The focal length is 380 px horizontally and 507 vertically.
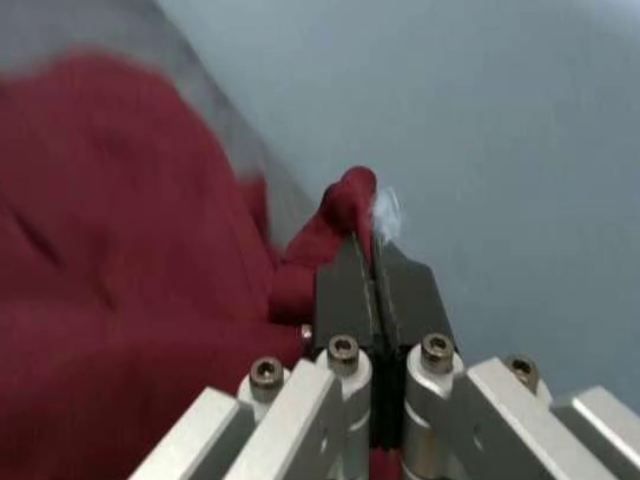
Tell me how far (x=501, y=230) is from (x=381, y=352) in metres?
0.420

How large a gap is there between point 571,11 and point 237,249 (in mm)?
391

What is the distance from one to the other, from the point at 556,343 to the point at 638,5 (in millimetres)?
274

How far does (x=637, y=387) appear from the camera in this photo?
38.3 centimetres

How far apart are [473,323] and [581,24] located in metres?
0.278

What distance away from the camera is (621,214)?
38.0 centimetres

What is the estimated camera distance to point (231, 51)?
30.01 inches

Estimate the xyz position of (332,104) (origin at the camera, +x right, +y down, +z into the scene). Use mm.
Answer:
(21, -161, 611)

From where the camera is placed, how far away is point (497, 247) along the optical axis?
0.465 m

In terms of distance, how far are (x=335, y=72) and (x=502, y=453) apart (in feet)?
1.904

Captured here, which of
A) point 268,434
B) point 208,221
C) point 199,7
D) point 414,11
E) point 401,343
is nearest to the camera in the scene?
point 268,434

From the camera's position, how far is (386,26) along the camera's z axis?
21.21 inches

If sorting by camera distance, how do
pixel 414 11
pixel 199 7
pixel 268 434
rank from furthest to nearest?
1. pixel 199 7
2. pixel 414 11
3. pixel 268 434

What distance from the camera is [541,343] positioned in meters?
0.440

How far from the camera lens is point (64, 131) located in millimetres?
348

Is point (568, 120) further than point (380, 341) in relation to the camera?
Yes

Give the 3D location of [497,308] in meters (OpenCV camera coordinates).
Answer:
(0.224, 0.064, 0.471)

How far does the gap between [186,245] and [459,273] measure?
1.132 feet

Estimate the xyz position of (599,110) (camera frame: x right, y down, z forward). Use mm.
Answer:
(287, -100, 386)

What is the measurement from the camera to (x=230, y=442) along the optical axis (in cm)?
7.3

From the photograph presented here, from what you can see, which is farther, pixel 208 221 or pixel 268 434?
pixel 208 221

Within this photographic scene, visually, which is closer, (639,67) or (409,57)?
(639,67)

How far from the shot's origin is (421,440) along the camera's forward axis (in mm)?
88
